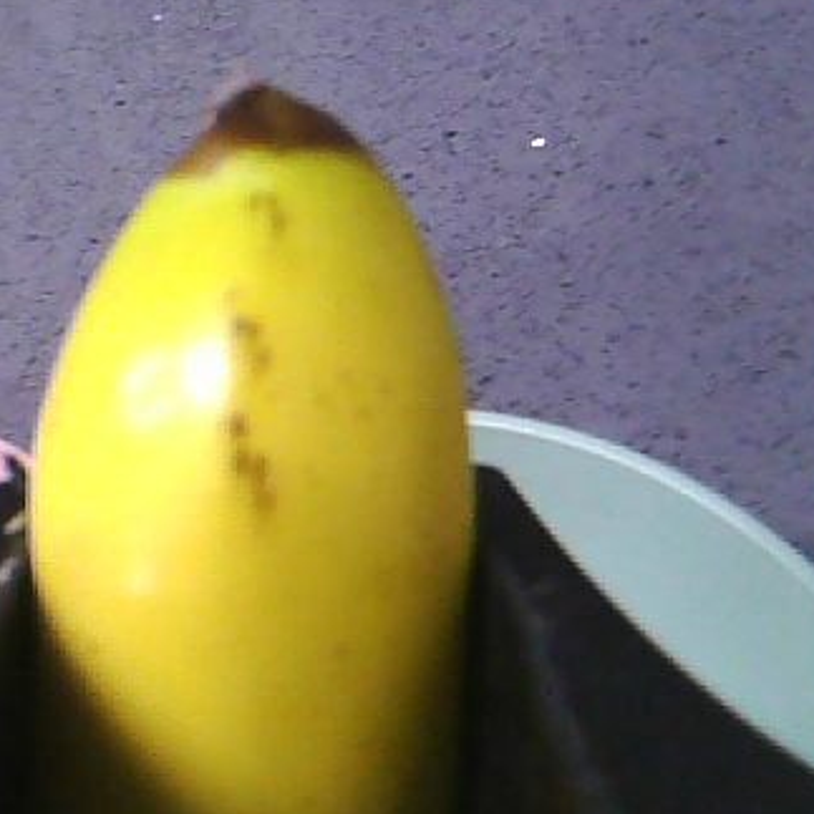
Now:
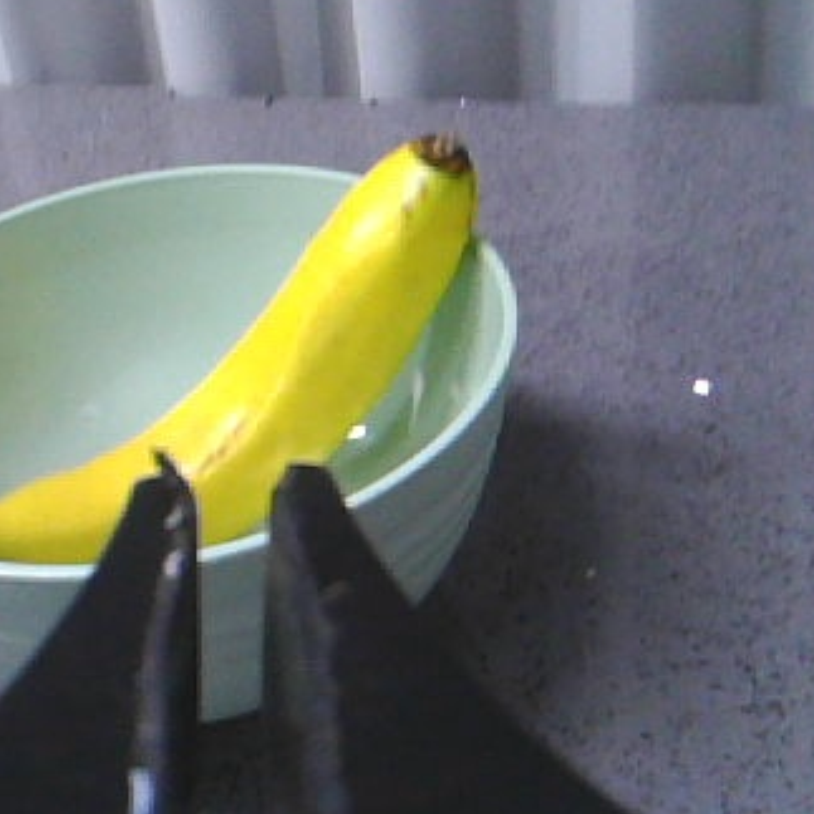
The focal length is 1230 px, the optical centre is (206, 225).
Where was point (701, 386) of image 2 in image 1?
out of view
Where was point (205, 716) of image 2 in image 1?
out of view
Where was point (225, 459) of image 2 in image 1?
out of view
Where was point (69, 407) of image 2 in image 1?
hidden
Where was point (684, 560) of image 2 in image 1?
out of view
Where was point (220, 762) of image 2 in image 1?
out of view
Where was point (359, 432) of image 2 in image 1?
out of view
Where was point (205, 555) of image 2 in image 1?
out of view
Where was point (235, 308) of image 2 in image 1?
hidden
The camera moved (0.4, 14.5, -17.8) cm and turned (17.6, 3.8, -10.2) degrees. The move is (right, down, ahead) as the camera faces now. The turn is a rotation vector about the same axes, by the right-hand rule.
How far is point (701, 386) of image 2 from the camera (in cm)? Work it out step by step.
Same point in image 1: out of view, so can't triangulate
Depth by eye ≈ 43.8 cm
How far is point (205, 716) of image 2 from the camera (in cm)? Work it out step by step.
Same point in image 1: out of view, so can't triangulate
Depth by eye ≈ 29.9 cm
